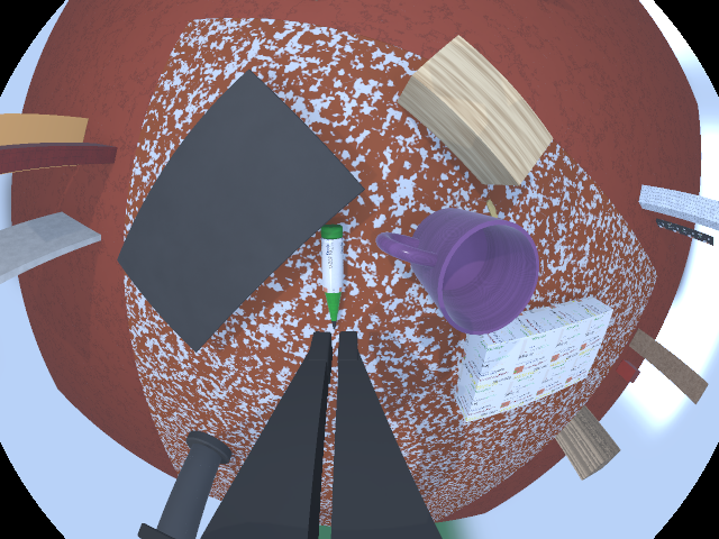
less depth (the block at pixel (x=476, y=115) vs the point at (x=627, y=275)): The block at pixel (x=476, y=115)
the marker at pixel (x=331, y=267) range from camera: 0.20 m
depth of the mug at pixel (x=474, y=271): 0.22 m
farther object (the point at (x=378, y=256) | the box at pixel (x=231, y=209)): The point at (x=378, y=256)
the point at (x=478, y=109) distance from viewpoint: 0.13 m
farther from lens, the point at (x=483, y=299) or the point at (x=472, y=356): The point at (x=472, y=356)
